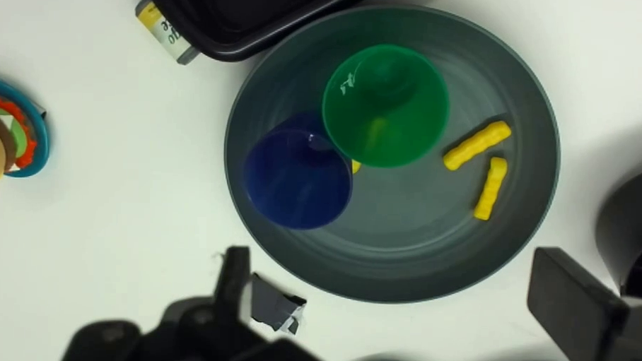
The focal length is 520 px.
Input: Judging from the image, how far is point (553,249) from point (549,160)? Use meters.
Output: 0.255 meters.
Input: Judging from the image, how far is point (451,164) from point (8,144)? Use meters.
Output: 0.377 meters.
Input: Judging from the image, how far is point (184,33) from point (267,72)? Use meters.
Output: 0.068 meters.
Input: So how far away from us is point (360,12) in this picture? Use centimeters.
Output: 36.3 centimeters.
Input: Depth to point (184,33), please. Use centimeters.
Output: 38.2 centimeters.
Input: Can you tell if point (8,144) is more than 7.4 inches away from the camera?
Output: Yes.
